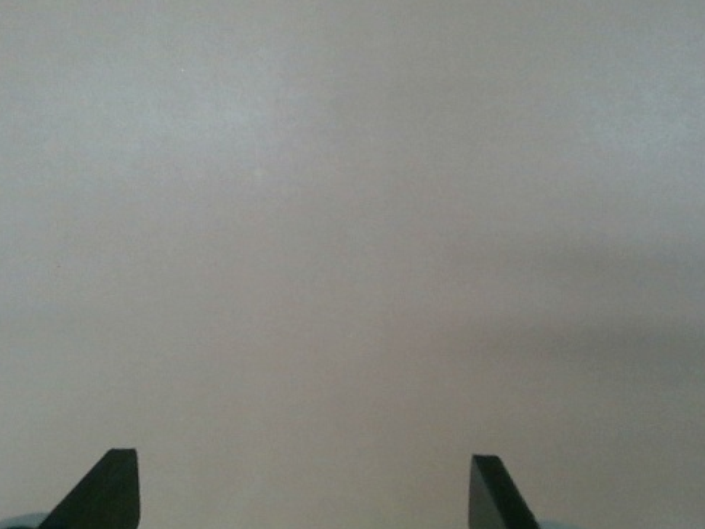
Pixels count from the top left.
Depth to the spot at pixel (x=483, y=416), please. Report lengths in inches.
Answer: 25.6 inches
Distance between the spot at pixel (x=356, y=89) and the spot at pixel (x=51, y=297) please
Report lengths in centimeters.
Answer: 42.9 centimeters
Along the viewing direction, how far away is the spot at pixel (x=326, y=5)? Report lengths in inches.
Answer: 23.4 inches
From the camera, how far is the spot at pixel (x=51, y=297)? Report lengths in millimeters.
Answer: 656 millimeters
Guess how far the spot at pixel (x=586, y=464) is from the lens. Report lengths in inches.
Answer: 25.6 inches
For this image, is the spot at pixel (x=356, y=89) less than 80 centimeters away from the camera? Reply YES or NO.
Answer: YES
